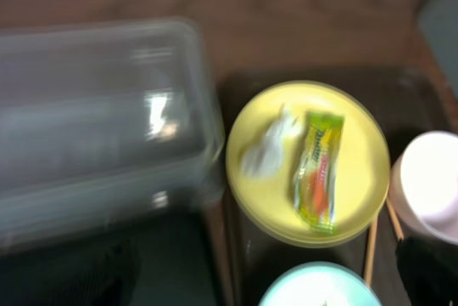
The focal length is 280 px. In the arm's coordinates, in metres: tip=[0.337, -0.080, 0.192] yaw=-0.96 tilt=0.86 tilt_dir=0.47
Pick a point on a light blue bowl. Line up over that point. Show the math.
Light blue bowl: pixel (319, 284)
Going straight down, the gripper lands at: (234, 261)
Offset right in the image ~ 0.085 m
Offset up in the image ~ -0.020 m
Image right, in the arm's axes = (cos(yaw), sin(yaw)) = (cos(-0.96), sin(-0.96)) = (0.574, -0.819)
Image up, in the arm's axes = (-sin(yaw), cos(yaw)) = (0.819, 0.574)
Move = offset right * image right + offset up * image up = 0.085 * (0.574, -0.819) + (-0.020) * (0.819, 0.574) = (0.032, -0.081) m
Target = tip + move = (0.337, -0.080) + (0.032, -0.081) = (0.369, -0.161) m
Distance to move = sqrt(0.032**2 + (-0.081)**2) = 0.087 m
Lined up before the move (within 0.02 m)? 0.087 >= 0.02, so no
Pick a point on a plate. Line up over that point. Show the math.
Plate: pixel (262, 195)
Going straight down, the gripper lands at: (234, 261)
Offset right in the image ~ 0.025 m
Offset up in the image ~ 0.068 m
Image right, in the arm's axes = (cos(yaw), sin(yaw)) = (cos(-0.96), sin(-0.96)) = (0.574, -0.819)
Image up, in the arm's axes = (-sin(yaw), cos(yaw)) = (0.819, 0.574)
Move = offset right * image right + offset up * image up = 0.025 * (0.574, -0.819) + 0.068 * (0.819, 0.574) = (0.070, 0.019) m
Target = tip + move = (0.337, -0.080) + (0.070, 0.019) = (0.407, -0.061) m
Distance to move = sqrt(0.070**2 + 0.019**2) = 0.073 m
Lined up before the move (within 0.02 m)? 0.073 >= 0.02, so no
